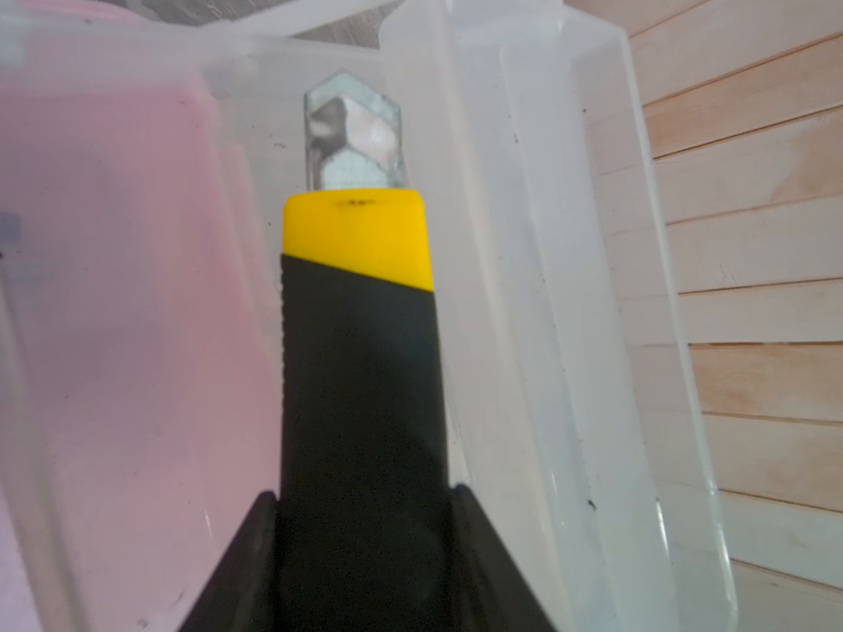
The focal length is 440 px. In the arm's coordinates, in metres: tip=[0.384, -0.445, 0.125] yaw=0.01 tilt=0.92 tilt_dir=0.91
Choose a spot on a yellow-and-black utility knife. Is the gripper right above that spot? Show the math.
Yellow-and-black utility knife: pixel (359, 403)
Where the gripper would land: (190, 450)
Error right in the image ≈ -0.013 m, ignoring height (the point only appears right of the landing spot because of the viewpoint)
Error up in the image ≈ 0.024 m
Image right, in the arm's axes = (cos(yaw), sin(yaw)) = (cos(0.01), sin(0.01)) = (1.000, 0.010)
Image up, in the arm's axes = (-sin(yaw), cos(yaw)) = (-0.010, 1.000)
Move = error right × image right + error up × image up = -0.013 × (1.000, 0.010) + 0.024 × (-0.010, 1.000) = (-0.013, 0.024) m
Target = tip + move = (0.384, -0.445) + (-0.013, 0.024) = (0.371, -0.421) m
Length of the move = √((-0.013)² + 0.024²) = 0.027 m
Lined up (within 0.02 m)? 0.027 ≥ 0.02, so no
